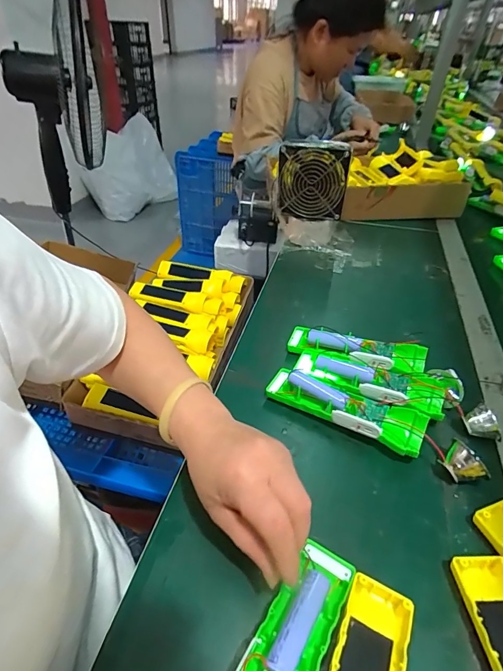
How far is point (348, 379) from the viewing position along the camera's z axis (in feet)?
1.399

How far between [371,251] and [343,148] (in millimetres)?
184

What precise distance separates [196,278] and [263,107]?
0.560m

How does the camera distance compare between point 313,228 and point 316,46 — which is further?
point 316,46

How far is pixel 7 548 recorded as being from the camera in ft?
0.579

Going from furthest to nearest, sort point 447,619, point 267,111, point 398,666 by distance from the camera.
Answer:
point 267,111 → point 447,619 → point 398,666

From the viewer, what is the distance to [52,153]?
105.8cm

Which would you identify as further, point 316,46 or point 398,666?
point 316,46

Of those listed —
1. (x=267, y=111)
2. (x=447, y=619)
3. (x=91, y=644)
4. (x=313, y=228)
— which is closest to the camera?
(x=447, y=619)

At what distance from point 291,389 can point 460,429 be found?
7.08 inches

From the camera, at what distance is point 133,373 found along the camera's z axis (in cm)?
34.0

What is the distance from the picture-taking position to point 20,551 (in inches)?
7.10

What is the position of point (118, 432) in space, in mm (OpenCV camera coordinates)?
(-206, 151, 587)

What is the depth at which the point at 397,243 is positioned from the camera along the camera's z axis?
0.731 meters

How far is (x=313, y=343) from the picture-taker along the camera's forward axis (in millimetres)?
474

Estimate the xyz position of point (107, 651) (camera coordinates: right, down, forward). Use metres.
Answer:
(-0.098, 0.216, 0.257)

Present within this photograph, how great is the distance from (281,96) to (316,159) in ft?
1.744

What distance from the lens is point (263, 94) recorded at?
1025mm

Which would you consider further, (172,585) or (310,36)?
(310,36)

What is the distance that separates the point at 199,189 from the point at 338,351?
1.688 m

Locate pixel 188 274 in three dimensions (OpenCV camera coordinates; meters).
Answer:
(-0.136, -0.133, 0.823)

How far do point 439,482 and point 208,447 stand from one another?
0.752 ft

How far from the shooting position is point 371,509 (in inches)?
13.16
